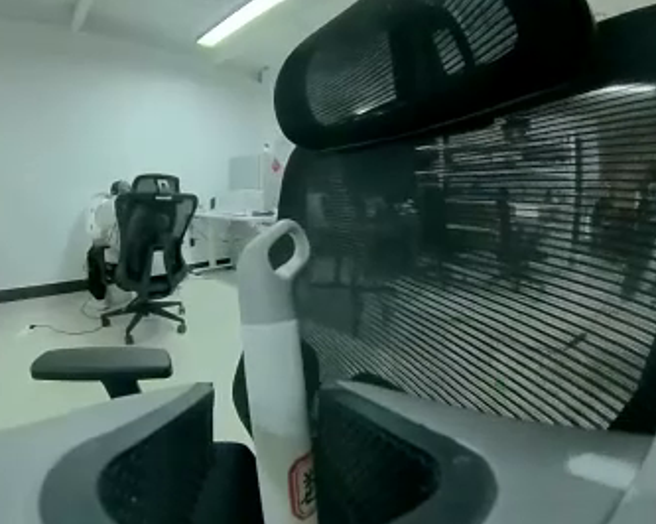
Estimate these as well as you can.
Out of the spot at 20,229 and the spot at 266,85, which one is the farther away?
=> The spot at 266,85
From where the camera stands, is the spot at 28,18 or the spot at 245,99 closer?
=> The spot at 28,18
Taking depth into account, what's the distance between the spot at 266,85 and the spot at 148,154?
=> ~2.17 m
